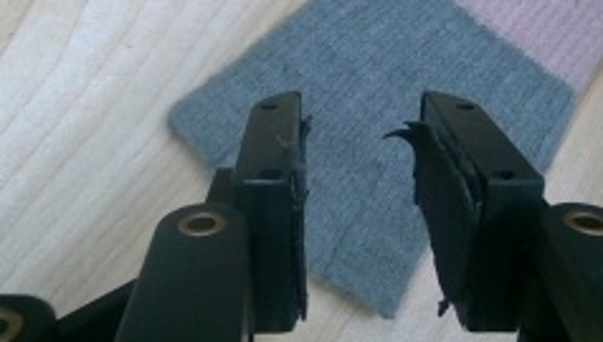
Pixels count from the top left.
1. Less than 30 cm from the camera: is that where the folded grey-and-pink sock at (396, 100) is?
Yep.
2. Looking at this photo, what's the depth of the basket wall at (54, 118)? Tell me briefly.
I can't find the basket wall in this picture.
